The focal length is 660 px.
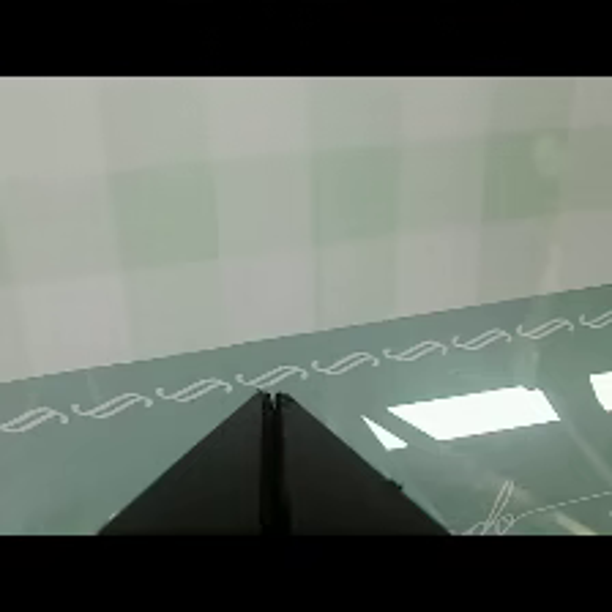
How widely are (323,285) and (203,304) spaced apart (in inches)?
2.08

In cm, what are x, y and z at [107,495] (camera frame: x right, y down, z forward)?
(-8.0, 8.1, 29.5)

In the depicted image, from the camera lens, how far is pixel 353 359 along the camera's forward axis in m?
0.303

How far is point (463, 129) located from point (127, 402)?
0.602 feet

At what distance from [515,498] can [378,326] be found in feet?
0.470

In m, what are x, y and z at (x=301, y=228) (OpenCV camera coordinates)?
(0.007, -0.037, 0.273)

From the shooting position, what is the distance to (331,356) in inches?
11.80

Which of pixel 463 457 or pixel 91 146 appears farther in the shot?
pixel 463 457

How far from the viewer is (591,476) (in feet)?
1.227

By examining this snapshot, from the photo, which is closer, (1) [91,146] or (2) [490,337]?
(1) [91,146]

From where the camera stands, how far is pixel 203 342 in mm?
280

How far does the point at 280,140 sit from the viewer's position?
0.843 feet

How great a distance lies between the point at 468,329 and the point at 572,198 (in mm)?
76

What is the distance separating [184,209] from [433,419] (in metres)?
0.163

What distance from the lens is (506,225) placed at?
29.8 centimetres

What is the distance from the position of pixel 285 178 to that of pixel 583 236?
0.493ft

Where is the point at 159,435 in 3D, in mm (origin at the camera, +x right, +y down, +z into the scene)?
(-56, 53, 291)

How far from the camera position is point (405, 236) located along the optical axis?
0.287 m

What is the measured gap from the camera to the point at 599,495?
38.1 centimetres

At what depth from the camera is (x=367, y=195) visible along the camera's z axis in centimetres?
27.5
